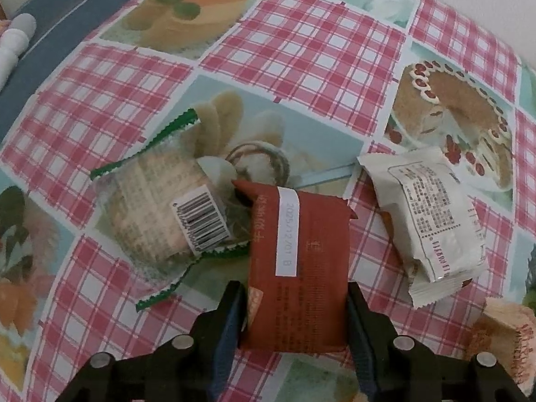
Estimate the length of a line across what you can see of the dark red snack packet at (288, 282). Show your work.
Real size ≈ 6.4 cm
Edge pixels: (284, 351), (295, 190)
Size in the image = √((295 − 284)² + (351 − 190)²) = 161 px
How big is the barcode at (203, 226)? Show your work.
Real size ≈ 2.6 cm
Edge pixels: (188, 192), (213, 246)
Size in the image = √((213 − 188)² + (246 − 192)²) = 60 px
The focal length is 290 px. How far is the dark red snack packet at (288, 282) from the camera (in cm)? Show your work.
Depth = focal length × real size / size in the image = 290 × 6.4 / 161 = 11.5 cm
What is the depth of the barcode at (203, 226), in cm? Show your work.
Depth = focal length × real size / size in the image = 290 × 2.6 / 60 = 12.6 cm
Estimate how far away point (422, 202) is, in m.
0.136
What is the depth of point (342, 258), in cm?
11.1
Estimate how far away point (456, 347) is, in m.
0.132
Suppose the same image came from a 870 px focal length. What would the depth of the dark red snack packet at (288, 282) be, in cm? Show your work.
Depth = focal length × real size / size in the image = 870 × 6.4 / 161 = 34.6 cm
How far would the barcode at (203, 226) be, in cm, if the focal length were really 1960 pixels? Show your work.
Depth = focal length × real size / size in the image = 1960 × 2.6 / 60 = 84.9 cm
